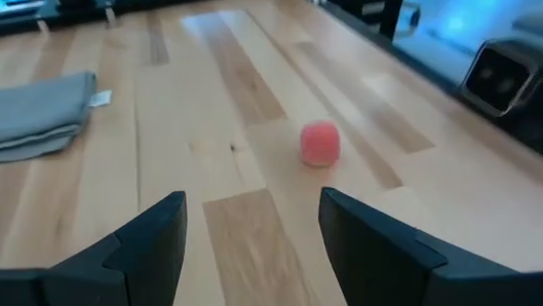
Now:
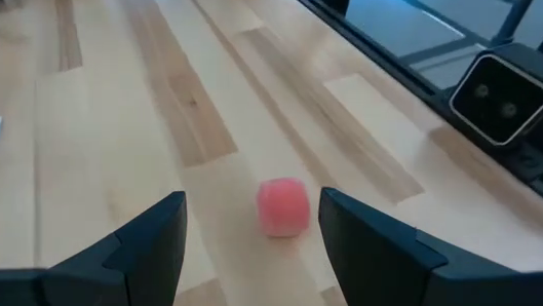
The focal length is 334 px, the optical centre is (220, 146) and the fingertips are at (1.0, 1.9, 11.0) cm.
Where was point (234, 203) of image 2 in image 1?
[283, 148]
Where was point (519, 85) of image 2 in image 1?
[512, 64]
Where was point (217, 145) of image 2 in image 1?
[271, 113]
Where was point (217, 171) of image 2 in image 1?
[270, 129]
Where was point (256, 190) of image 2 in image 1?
[299, 133]
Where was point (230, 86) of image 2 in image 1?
[283, 77]
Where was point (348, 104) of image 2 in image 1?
[378, 91]
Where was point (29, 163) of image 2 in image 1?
[131, 118]
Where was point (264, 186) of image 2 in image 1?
[305, 128]
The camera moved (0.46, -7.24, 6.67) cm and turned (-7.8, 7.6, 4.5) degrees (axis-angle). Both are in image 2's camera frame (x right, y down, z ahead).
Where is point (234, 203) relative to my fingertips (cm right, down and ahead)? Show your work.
In image 1: (283, 148)
Lens distortion: small
Without the rotation = (283, 148) rotated by (7.8, -7.6, -4.5) degrees = (237, 99)
Disparity in y = 99 - 203 = -104 px
Pixels from centre = 99 - 146 = -47 px
Depth = (focal length * move down - pixels from centre * move ahead) / disparity = (334 * (-7.24) - (-47) * 6.67) / (-104) = (-2418.16 - (-313.49)) / (-104) = -2104.67 / (-104) = 20.2 cm
Right of the camera = (x - centre x) * depth / focal length = (234 - 220) * 20.2 / 334 = 0.8 cm
Down from the camera = (y - centre y) * depth / focal length = (203 - 146) * 20.2 / 334 = 3.4 cm
Offset = (right, down, depth) - fingertips = (0.8, 3.4, 20.2) - (1.0, 1.9, 11.0) = (-0.2, 1.5, 9.2) cm
Between the fingers? no
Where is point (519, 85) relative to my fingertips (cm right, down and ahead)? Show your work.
In image 1: (512, 64)
Lens distortion: small
Without the rotation = (512, 64) rotated by (7.8, -7.6, -4.5) degrees = (444, 4)
Disparity in y = 4 - 85 = -81 px
Pixels from centre = 4 - 146 = -142 px
Depth = (focal length * move down - pixels from centre * move ahead) / disparity = (334 * (-7.24) - (-142) * 6.67) / (-81) = (-2418.16 - (-947.14)) / (-81) = -1471.02 / (-81) = 18.2 cm
Right of the camera ≈ 16.6 cm
Down from the camera ≈ -3.3 cm
Offset = (right, down, depth) - fingertips = (16.6, -3.3, 18.2) - (1.0, 1.9, 11.0) = (15.6, -5.2, 7.2) cm
Between the fingers? no
